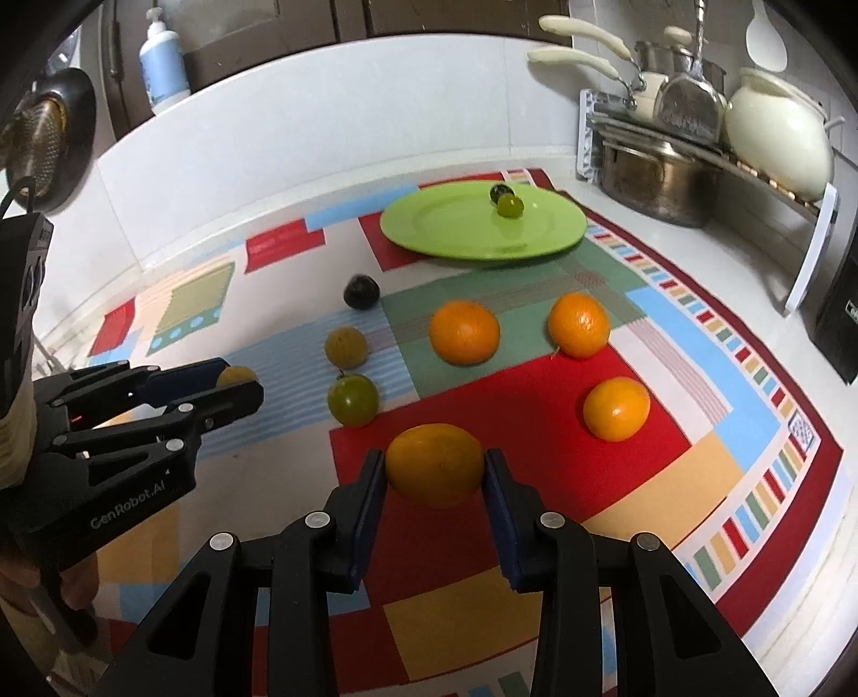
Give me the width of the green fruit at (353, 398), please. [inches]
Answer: 1.1
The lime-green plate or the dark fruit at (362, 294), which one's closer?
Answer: dark fruit
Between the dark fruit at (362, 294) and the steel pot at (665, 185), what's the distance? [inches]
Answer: 16.2
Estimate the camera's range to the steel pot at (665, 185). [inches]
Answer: 12.1
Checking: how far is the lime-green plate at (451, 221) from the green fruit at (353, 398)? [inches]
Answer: 10.0
